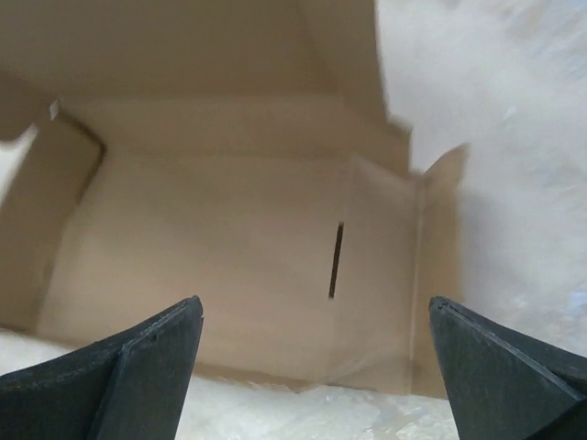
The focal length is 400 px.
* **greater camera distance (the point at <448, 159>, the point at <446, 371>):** the point at <448, 159>
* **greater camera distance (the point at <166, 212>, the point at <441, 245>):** the point at <166, 212>
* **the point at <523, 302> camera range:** 31 cm
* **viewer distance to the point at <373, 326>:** 32 cm
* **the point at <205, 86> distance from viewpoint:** 29 cm
